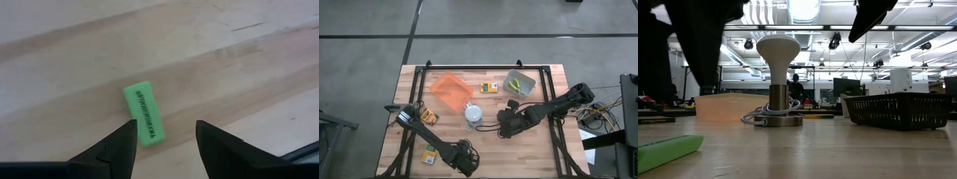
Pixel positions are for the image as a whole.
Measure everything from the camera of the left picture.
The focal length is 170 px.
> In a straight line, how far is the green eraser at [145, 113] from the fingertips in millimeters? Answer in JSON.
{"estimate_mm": 37}
